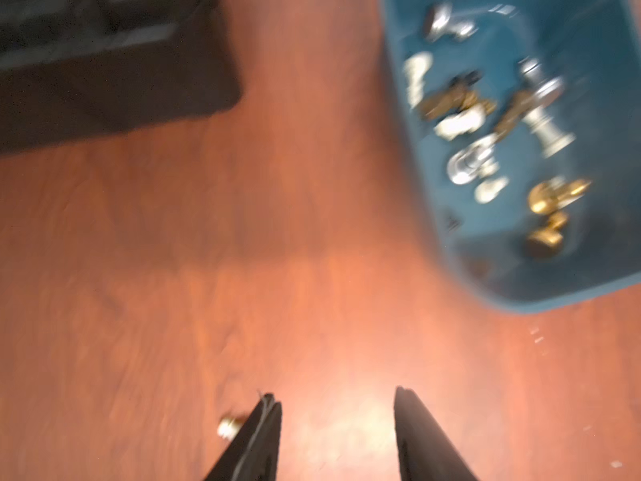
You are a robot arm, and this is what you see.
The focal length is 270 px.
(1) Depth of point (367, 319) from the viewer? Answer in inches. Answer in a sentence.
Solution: Judging by eye, point (367, 319) is 8.9in from the camera.
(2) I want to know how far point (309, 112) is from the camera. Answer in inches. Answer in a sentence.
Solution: The distance from the camera to point (309, 112) is 9.6in.
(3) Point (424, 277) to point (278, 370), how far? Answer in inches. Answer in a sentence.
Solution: The real-world distance between point (424, 277) and point (278, 370) is approximately 5.6in.
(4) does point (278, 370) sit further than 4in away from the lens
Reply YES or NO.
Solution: YES
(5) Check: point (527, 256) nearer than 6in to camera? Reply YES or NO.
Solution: NO
